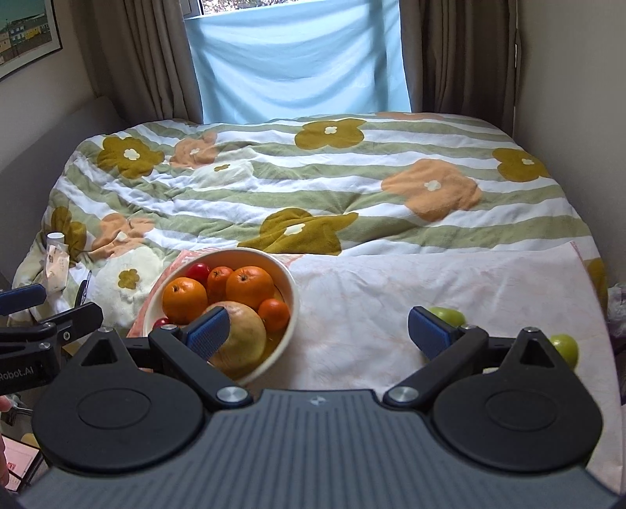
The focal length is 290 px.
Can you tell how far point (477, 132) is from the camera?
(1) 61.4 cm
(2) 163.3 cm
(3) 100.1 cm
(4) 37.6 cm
(3)

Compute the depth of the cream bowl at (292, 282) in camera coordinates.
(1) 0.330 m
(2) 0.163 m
(1)

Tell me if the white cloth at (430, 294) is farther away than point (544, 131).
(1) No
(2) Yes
(1)

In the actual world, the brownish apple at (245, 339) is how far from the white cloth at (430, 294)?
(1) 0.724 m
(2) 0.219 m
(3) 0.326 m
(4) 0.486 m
(2)

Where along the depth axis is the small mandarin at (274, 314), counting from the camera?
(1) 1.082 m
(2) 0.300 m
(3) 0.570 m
(2)

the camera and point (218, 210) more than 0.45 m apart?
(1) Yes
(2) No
(1)

